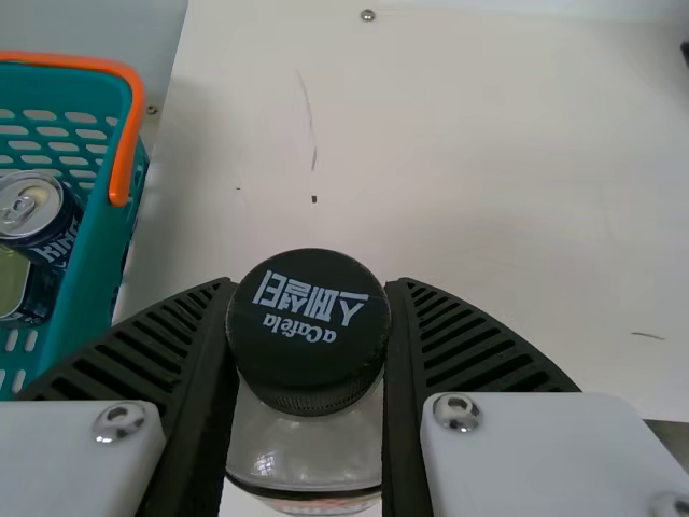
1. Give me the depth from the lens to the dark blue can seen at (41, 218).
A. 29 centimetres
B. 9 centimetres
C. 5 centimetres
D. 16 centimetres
A. 29 centimetres
